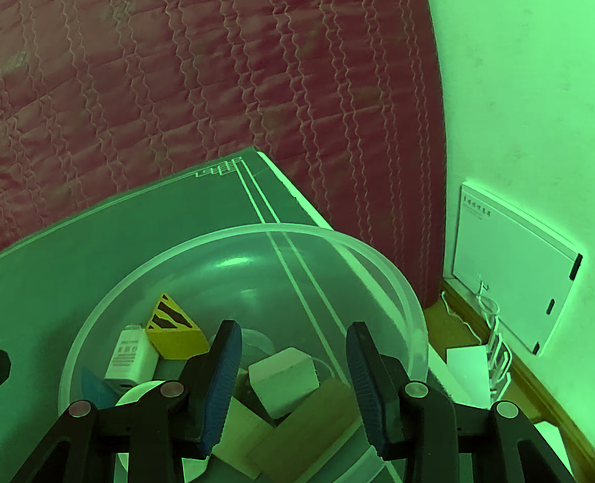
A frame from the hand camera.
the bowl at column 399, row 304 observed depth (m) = 0.165
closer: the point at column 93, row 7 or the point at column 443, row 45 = point at column 93, row 7
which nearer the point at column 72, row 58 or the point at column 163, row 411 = point at column 163, row 411
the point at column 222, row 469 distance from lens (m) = 0.129
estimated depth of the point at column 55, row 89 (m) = 0.425
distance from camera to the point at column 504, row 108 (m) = 0.541
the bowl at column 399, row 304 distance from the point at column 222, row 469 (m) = 0.130
